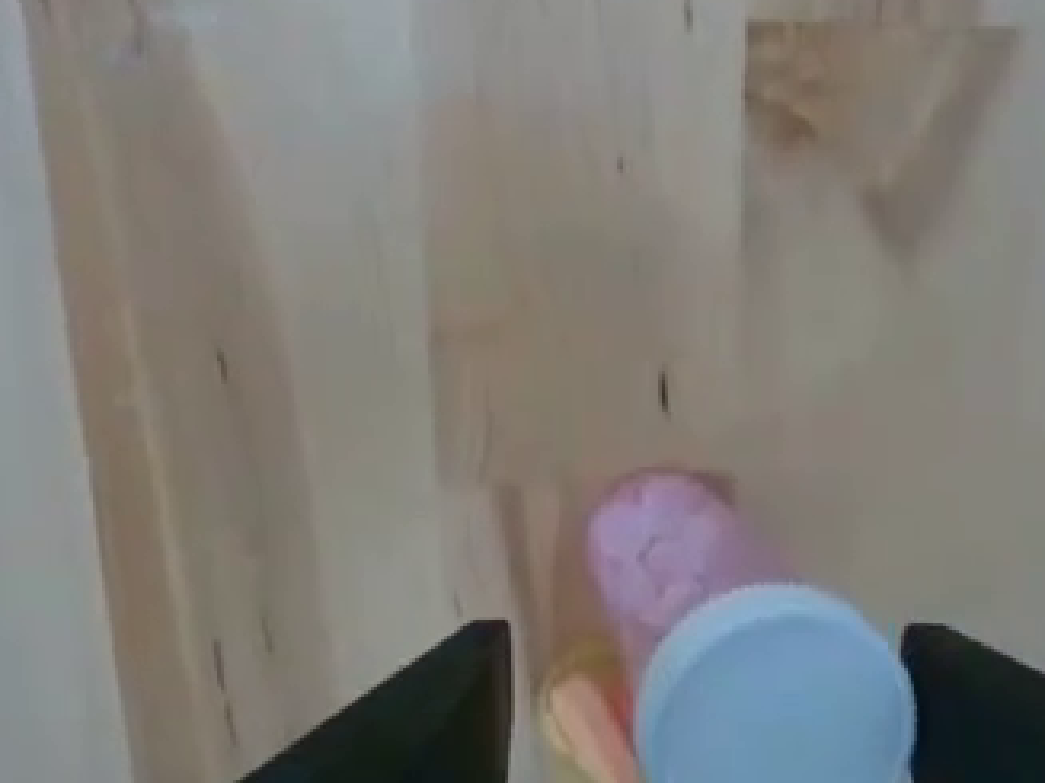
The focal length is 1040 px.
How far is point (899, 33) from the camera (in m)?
0.14
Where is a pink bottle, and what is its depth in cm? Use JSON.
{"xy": [672, 554], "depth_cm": 13.7}
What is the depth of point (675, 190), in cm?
13.8
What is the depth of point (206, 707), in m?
0.15
